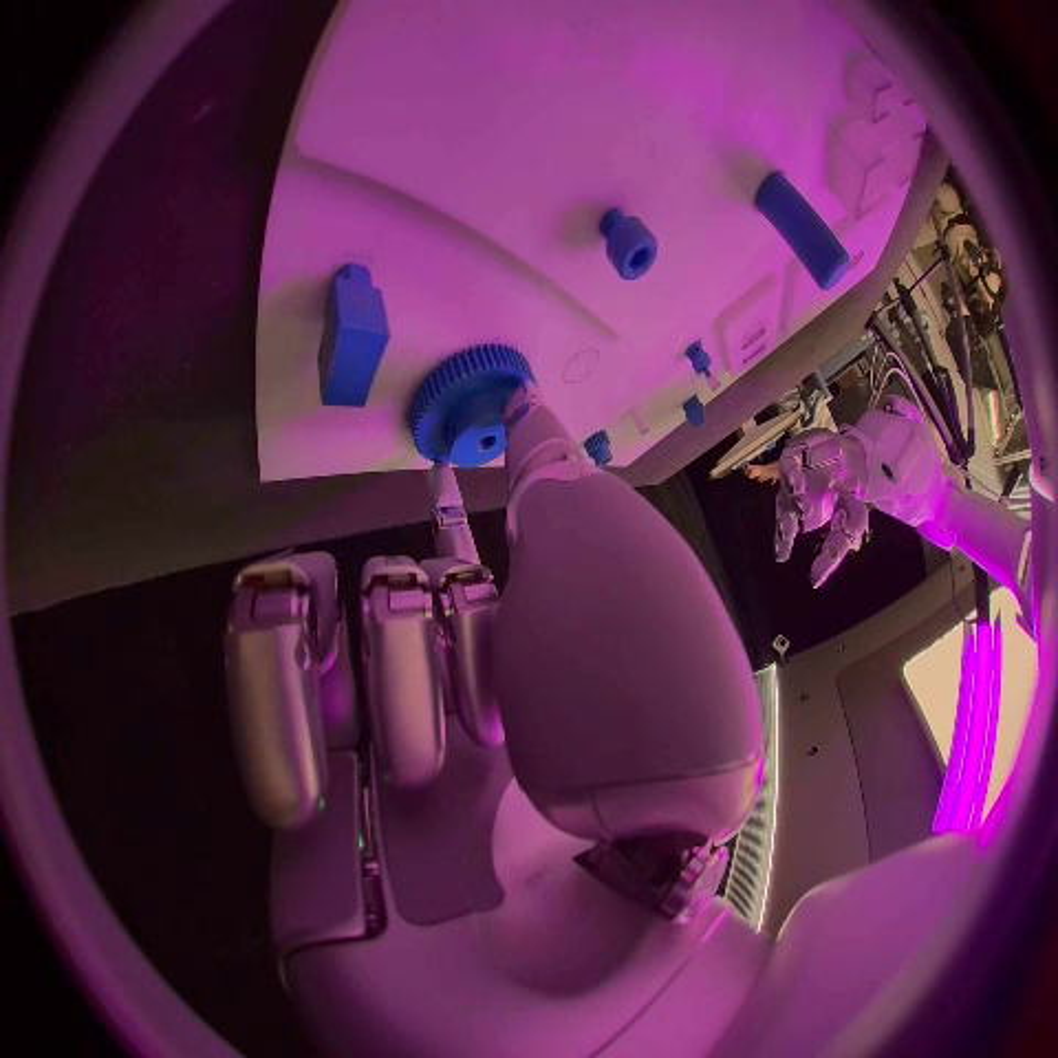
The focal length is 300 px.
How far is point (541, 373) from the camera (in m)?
0.14
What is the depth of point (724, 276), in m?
0.11
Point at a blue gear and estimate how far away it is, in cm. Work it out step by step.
Position in the image: (463, 406)
Endpoints: (441, 465), (490, 344)
Size in pixels = √((490 − 441)² + (465 − 344)²) = 131 px
Real size ≈ 5.2 cm
Distance from the camera = focal length × real size ÷ size in pixels = 300 × 5.2 ÷ 131 = 11.9 cm
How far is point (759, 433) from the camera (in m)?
1.26
